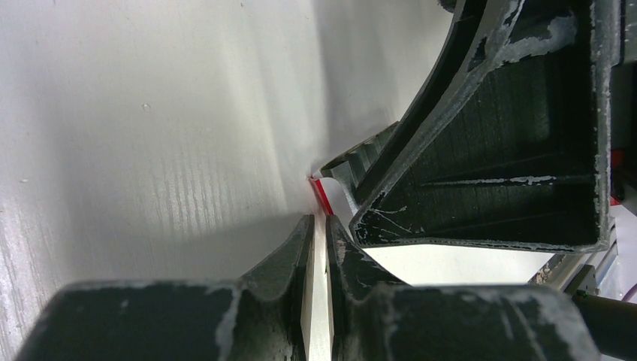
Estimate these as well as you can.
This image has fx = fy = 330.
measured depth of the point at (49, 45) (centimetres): 10
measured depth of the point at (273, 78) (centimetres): 14
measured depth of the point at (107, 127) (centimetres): 10
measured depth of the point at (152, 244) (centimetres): 11
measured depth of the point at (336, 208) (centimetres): 16
